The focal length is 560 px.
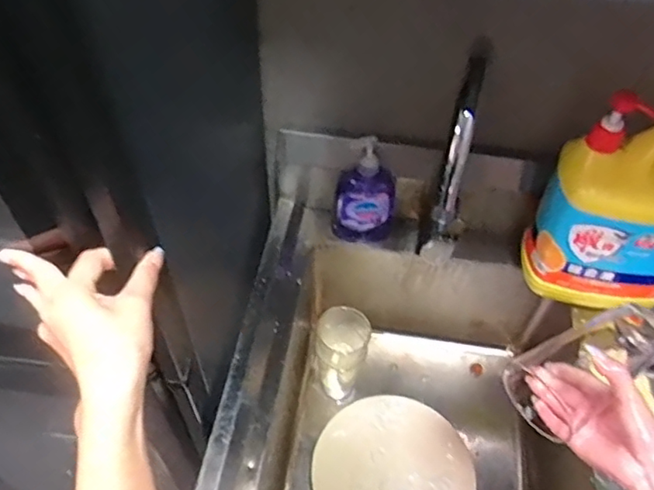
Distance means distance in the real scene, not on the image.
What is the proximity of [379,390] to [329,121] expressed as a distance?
1.704 ft

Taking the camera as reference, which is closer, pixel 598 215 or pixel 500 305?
pixel 598 215

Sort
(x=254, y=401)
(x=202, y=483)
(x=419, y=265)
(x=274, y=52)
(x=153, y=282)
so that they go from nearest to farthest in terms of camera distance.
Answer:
1. (x=153, y=282)
2. (x=202, y=483)
3. (x=254, y=401)
4. (x=274, y=52)
5. (x=419, y=265)

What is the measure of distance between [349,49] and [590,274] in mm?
474

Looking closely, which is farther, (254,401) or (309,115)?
(309,115)

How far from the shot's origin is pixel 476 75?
559 millimetres

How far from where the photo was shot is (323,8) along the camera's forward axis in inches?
31.15

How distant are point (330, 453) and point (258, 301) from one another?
0.308 meters

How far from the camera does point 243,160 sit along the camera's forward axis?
2.732 ft

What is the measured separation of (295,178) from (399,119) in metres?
0.201

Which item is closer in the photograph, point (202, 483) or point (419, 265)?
point (202, 483)

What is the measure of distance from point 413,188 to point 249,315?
33.5cm

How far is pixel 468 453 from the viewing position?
3.169 feet

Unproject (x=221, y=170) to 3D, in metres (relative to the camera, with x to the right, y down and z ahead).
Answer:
(-0.150, -0.105, 0.793)

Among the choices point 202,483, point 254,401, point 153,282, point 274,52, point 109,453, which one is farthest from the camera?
point 274,52

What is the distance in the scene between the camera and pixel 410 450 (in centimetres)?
94.4

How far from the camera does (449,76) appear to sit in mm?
792

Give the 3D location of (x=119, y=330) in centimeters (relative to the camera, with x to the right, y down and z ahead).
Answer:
(-14.4, 6.0, 38.4)

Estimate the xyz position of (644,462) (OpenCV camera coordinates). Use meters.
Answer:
(0.275, 0.188, 0.485)

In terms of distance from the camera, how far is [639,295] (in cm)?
80.0

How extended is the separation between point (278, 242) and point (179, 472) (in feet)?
1.290

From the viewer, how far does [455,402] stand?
1.070m

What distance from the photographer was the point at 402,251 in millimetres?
938
